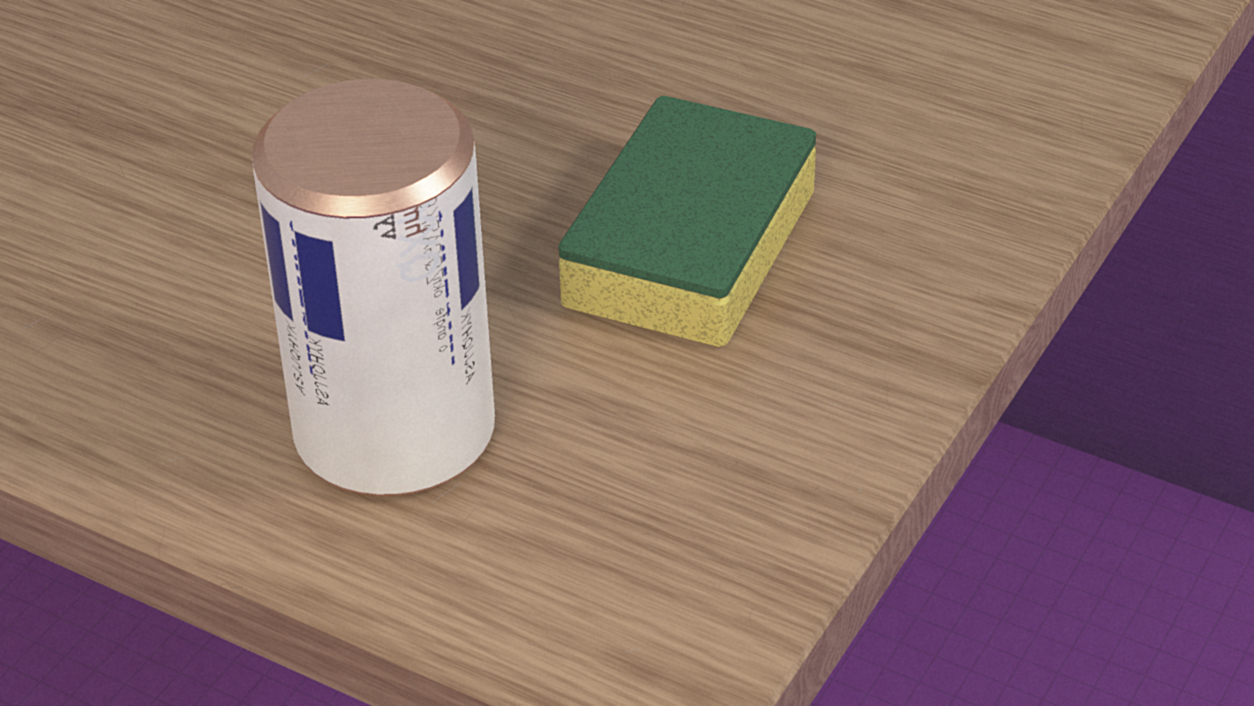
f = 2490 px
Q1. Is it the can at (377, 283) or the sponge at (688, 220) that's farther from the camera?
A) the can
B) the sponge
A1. B

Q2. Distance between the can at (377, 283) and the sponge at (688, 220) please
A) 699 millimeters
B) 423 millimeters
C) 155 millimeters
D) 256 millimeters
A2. C

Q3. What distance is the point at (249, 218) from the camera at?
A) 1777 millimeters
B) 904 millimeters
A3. B

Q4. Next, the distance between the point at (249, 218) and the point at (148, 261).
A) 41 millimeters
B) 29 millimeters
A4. A

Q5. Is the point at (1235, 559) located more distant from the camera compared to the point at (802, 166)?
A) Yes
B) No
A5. A

